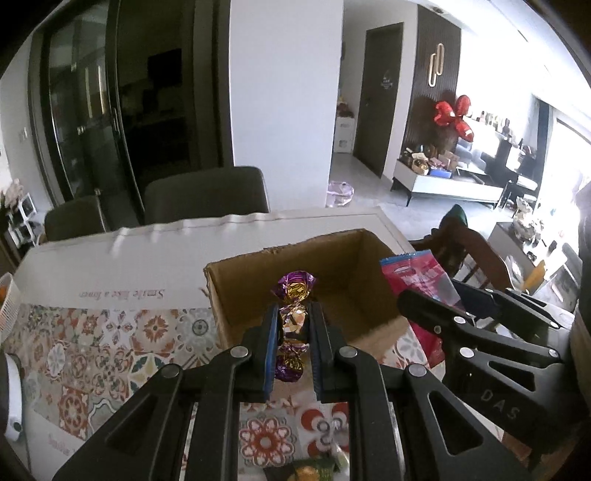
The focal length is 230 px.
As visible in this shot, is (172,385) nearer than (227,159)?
Yes

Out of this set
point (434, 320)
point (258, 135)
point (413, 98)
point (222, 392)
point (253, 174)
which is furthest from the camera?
point (413, 98)

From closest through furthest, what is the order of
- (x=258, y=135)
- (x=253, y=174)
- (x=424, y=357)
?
(x=424, y=357), (x=253, y=174), (x=258, y=135)

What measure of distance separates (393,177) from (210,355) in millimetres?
2564

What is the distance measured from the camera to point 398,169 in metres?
2.14

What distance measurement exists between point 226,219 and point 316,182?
3.206 feet

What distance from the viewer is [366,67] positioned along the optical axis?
2296mm

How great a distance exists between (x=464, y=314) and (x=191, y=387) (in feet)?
0.45

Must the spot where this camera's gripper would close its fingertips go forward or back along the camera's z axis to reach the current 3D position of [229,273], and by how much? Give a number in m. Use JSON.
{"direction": "forward", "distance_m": 0.140}

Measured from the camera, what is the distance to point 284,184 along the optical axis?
1388 millimetres

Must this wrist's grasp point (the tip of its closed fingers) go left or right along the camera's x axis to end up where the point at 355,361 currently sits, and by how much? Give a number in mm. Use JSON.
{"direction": "right", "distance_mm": 23}

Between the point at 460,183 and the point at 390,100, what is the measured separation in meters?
1.26

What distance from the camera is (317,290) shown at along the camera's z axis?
36.9 centimetres

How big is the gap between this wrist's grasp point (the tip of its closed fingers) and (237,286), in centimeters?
17.6

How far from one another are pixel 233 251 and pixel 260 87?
966 millimetres

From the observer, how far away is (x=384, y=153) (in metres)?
2.47

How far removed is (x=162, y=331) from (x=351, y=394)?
380 mm

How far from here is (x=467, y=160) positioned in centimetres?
218.1

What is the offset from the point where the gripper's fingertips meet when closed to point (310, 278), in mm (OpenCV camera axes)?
(10, -20, -10)

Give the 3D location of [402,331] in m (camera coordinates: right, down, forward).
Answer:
(0.143, 0.104, 0.258)

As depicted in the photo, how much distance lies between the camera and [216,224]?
566 mm

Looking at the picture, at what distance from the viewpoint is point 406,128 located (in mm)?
1922

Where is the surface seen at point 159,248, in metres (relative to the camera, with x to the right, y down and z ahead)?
(-0.332, -0.009, 0.495)

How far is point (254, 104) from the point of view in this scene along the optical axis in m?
1.01

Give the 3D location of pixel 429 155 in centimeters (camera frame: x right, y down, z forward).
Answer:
(148.4, -104.0, 197.7)

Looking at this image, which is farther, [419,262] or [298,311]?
[419,262]

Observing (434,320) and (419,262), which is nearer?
(434,320)
